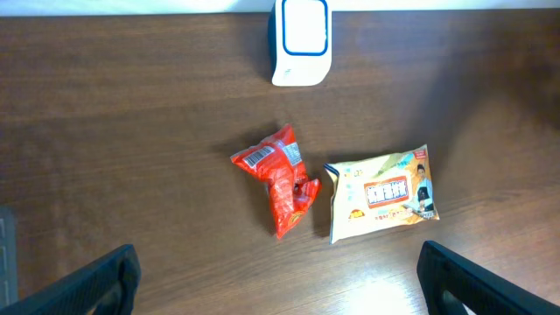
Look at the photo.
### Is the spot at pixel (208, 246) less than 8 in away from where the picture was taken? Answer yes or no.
no

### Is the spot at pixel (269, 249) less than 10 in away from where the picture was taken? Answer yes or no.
no

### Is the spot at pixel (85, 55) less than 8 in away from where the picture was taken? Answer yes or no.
no

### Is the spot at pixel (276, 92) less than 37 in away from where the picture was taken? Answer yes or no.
yes

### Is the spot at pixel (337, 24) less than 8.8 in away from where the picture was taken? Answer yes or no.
no

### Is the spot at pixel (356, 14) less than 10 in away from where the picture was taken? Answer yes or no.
no

